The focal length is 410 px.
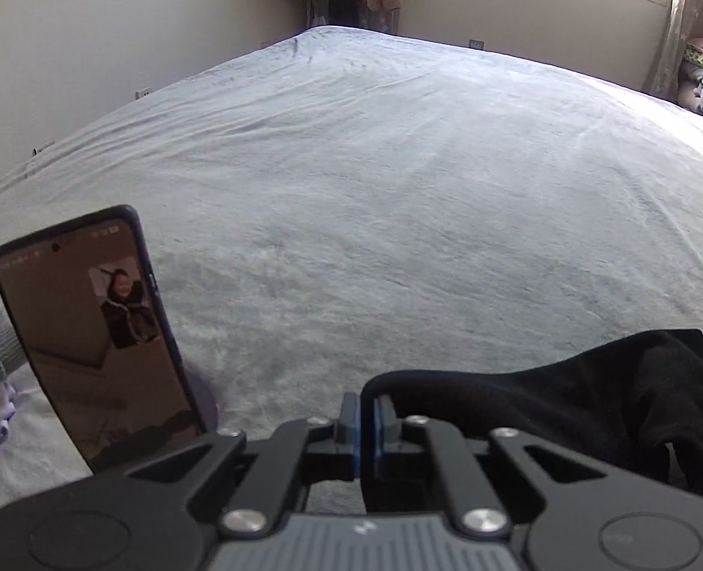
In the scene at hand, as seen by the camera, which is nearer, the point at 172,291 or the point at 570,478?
the point at 570,478

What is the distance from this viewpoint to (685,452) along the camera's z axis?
0.525 ft

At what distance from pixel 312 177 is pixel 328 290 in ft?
0.62

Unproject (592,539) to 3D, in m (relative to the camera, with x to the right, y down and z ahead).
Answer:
(0.038, 0.039, 0.047)

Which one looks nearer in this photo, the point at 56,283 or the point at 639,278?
the point at 56,283

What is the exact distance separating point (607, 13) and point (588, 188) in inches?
79.92

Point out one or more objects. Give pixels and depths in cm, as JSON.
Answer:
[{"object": "bedspread", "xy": [370, 182], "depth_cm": 44.1}, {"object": "phone", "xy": [95, 336], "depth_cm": 15.1}]

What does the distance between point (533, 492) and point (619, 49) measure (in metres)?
2.48

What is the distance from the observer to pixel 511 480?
0.07 metres

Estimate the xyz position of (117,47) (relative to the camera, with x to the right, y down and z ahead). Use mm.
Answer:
(-899, -920, 1190)

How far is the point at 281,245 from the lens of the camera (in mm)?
361

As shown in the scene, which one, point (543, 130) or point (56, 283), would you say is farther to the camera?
point (543, 130)

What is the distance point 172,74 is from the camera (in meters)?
1.50

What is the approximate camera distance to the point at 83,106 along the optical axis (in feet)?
3.83

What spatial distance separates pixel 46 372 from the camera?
0.15m

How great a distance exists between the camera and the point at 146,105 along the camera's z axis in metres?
0.74

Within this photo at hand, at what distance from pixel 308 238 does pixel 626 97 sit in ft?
3.61

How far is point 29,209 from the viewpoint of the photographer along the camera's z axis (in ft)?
1.50
